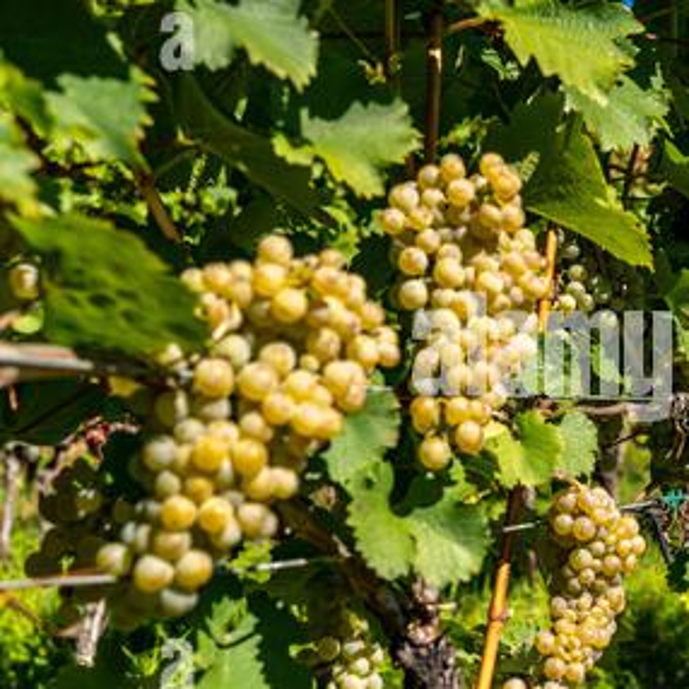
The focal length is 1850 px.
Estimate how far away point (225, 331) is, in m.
0.901
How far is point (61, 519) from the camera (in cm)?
100.5
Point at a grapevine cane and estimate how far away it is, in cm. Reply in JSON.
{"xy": [507, 552], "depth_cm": 109.3}
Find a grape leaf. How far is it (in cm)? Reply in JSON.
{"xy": [109, 287], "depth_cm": 86.7}
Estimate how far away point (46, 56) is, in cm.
88.4
